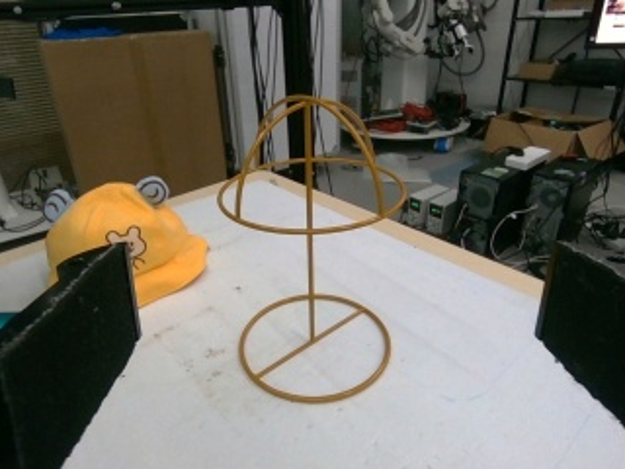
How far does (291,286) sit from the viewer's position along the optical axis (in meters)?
0.546

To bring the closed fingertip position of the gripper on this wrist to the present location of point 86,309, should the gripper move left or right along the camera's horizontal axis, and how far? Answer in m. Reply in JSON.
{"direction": "left", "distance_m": 0.042}

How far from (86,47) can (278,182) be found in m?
1.378

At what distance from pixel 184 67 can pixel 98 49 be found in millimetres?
378

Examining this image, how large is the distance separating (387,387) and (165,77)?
6.275 feet

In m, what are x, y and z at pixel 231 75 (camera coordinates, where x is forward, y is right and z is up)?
(2.302, -0.446, 0.873)

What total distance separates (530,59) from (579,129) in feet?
3.207

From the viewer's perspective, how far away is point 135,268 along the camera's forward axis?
1.681 ft

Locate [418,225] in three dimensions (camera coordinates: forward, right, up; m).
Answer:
(1.985, 0.487, 0.041)

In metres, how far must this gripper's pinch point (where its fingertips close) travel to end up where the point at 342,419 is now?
0.300

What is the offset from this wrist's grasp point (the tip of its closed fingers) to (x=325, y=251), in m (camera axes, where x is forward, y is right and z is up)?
(0.510, 0.015, -0.018)

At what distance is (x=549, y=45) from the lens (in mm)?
3006

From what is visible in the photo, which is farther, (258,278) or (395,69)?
(395,69)

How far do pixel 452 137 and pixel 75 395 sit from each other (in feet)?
10.869

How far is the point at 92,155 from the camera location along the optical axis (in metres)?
1.836

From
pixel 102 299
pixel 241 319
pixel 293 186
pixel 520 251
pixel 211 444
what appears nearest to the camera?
pixel 102 299

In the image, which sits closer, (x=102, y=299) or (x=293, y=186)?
(x=102, y=299)

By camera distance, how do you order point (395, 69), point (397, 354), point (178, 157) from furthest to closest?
point (395, 69), point (178, 157), point (397, 354)

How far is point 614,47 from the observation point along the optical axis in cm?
141.8

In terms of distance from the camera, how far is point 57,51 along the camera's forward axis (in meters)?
1.653

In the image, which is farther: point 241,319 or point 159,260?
point 159,260

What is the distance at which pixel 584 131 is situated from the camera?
228.8cm

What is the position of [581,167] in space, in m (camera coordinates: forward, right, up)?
(1.716, 1.053, 0.265)

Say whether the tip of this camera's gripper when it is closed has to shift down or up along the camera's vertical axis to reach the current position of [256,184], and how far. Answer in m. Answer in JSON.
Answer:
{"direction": "up", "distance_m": 0.108}

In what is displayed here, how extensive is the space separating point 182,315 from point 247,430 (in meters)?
0.184

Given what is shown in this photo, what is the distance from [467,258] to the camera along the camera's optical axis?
59.8 cm

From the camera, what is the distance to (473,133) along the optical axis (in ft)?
10.905
